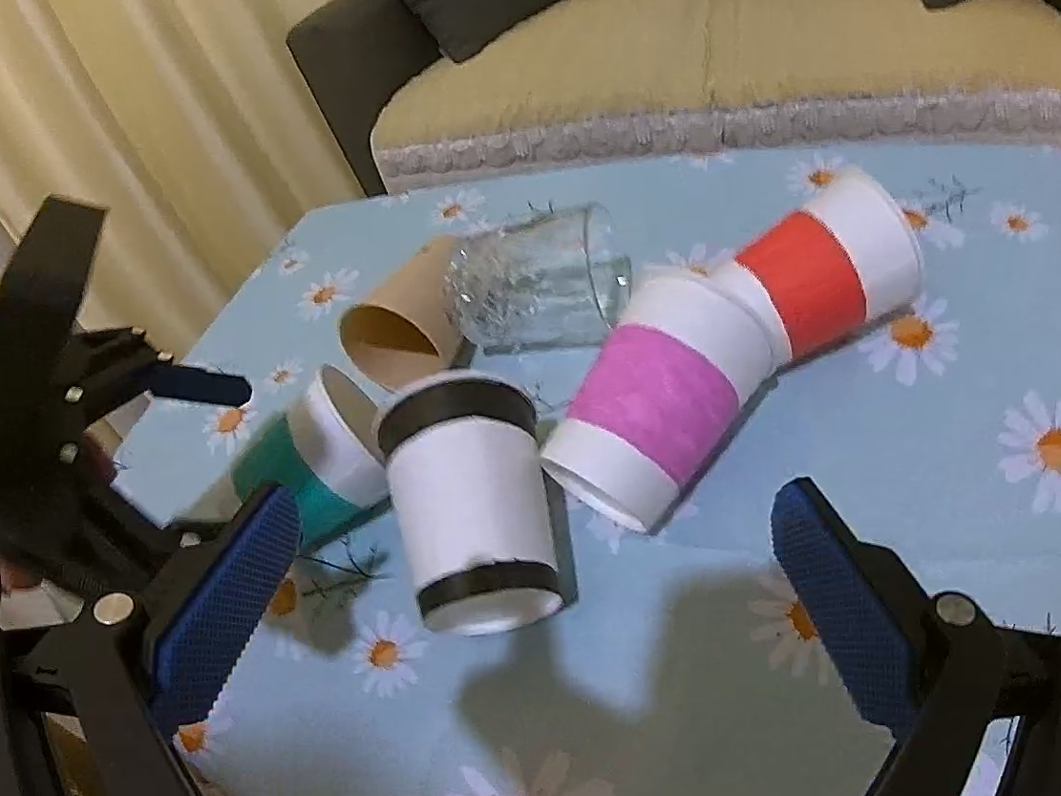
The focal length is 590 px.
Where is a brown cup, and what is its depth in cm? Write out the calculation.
Pixel: (381, 332)
Edge pixels: (386, 279), (454, 359)
Apparent size = sqrt((454 - 386)^2 + (359 - 279)^2) = 105 px
True size ≈ 5.9 cm
Depth = focal length * true size / apparent size = 590 * 5.9 / 105 = 33.2 cm
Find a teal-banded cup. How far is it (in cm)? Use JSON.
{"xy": [311, 448], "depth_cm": 25.1}
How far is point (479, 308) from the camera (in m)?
0.32
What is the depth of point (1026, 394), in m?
0.20
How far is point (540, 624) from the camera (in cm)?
21.7
